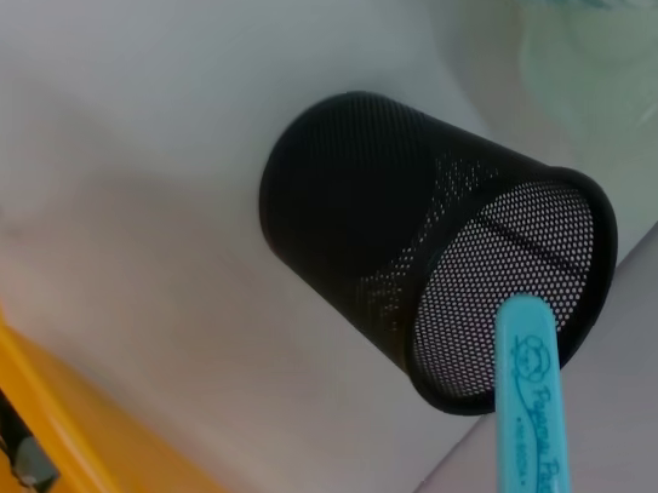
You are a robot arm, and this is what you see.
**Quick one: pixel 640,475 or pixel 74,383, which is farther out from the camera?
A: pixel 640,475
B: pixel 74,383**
A: pixel 640,475

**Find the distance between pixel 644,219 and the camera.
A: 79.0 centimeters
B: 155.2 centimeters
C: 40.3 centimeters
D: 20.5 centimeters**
C: 40.3 centimeters

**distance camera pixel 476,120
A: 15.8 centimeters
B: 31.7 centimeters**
B: 31.7 centimeters

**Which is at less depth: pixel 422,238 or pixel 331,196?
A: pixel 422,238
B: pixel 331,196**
A: pixel 422,238

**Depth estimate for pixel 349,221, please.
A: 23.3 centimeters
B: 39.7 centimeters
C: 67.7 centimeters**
A: 23.3 centimeters

